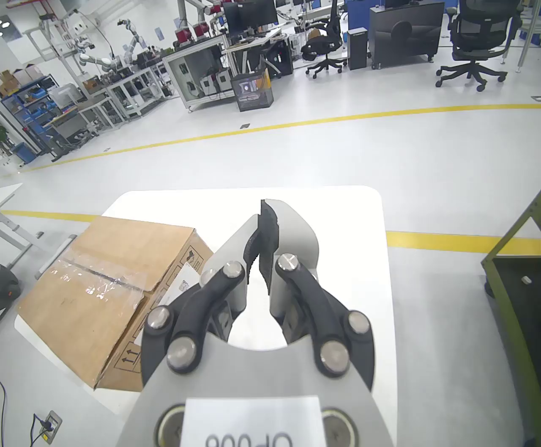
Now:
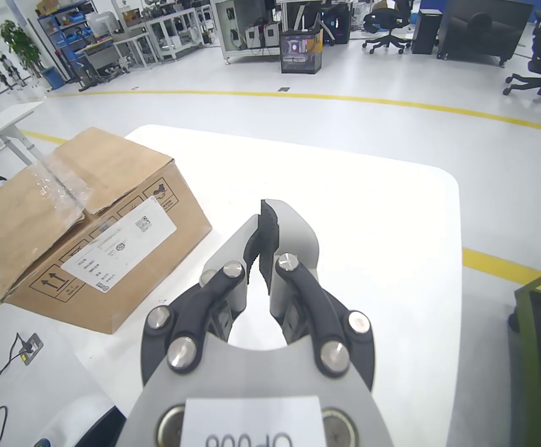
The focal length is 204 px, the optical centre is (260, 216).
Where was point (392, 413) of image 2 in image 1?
hidden
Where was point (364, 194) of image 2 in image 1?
[312, 220]
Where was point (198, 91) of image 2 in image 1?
[168, 142]
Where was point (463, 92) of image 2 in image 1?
[401, 94]
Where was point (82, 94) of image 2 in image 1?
[55, 164]
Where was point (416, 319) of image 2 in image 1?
[362, 313]
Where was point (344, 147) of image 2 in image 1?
[308, 167]
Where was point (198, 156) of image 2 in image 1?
[175, 214]
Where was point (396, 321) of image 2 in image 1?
hidden
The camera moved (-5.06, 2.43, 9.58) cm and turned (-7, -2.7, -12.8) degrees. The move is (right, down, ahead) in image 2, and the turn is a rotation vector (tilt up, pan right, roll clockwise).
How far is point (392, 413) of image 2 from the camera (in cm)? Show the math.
In image 1: hidden, so can't triangulate
Depth by eye ≈ 19.6 cm
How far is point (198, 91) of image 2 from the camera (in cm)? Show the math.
In image 1: (168, 142)
Lens distortion: small
Corrected for the turn = (168, 142) rotated by (7, 2.7, 12.8) degrees = (196, 95)
Shift in y = 95 - 91 = 4 px, too small to triangulate
Depth by eye ≈ 258.3 cm
